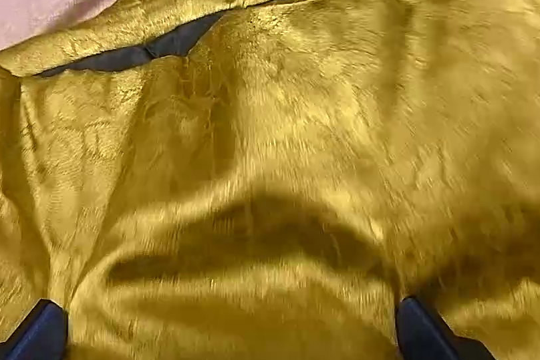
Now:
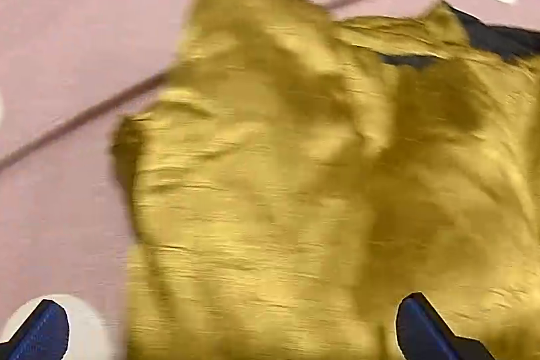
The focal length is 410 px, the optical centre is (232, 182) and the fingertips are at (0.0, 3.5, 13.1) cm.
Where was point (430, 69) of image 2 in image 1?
[200, 47]
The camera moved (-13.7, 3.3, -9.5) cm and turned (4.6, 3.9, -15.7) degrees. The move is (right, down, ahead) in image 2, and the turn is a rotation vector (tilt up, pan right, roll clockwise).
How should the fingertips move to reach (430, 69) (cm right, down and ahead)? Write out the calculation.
In image 1: (200, 47)
Lens distortion: too large to triangulate
Estimated depth ≈ 22.9 cm
Right of the camera ≈ 12.4 cm
Down from the camera ≈ -7.1 cm
From the fingertips = (right, down, depth) − fingertips = (12.4, -7.1, 22.9) − (0.0, 3.5, 13.1) = (12.4, -10.6, 9.8) cm
Between the fingers? no
